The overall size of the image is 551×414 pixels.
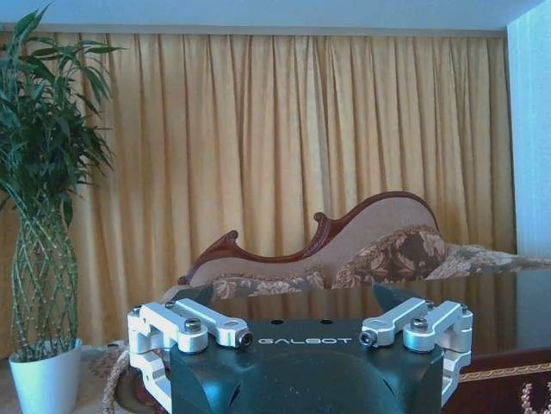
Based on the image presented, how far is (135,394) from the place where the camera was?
1146 millimetres

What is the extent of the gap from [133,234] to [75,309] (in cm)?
76.7

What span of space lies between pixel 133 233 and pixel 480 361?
7.949 feet

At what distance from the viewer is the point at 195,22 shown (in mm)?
2292

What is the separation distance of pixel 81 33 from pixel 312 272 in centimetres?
235.5

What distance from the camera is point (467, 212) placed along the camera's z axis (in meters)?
2.869

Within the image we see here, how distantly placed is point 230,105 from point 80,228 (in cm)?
142.4

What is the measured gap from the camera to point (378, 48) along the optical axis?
279.3cm

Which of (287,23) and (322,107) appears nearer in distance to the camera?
(287,23)

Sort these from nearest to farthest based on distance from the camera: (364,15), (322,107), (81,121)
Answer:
1. (81,121)
2. (364,15)
3. (322,107)

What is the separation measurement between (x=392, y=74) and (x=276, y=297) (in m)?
2.519

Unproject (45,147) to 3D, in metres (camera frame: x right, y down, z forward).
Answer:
(-1.199, -0.328, 1.740)

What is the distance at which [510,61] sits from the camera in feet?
8.092

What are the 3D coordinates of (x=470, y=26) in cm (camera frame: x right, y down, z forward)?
(144.5, -137.6, 251.9)

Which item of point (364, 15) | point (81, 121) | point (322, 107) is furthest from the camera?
point (322, 107)

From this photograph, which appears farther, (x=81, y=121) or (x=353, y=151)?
(x=353, y=151)

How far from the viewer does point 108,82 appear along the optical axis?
246.3 cm

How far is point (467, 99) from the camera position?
2.916 m

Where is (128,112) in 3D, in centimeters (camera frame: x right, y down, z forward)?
(-109.5, -72.3, 249.4)

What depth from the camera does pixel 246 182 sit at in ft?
8.650

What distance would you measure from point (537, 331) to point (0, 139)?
215.2 centimetres

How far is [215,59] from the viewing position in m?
2.580

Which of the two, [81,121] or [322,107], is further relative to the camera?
[322,107]
